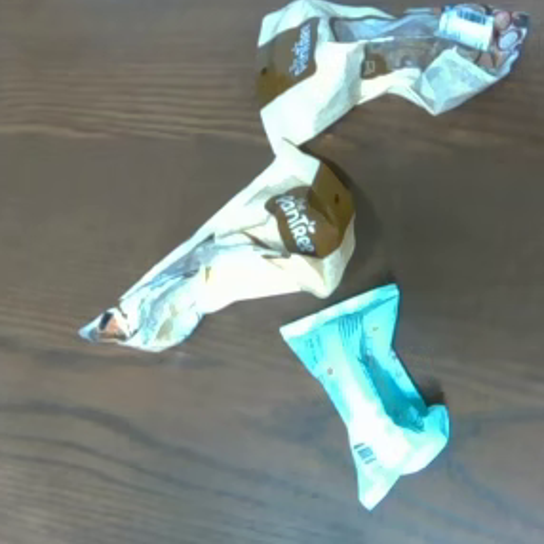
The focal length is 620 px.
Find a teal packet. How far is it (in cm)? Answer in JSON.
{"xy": [341, 337], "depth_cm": 39.8}
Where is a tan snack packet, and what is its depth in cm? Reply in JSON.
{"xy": [271, 248], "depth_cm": 43.5}
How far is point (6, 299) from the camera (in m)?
0.523
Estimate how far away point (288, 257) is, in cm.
42.6
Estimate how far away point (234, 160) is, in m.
0.519
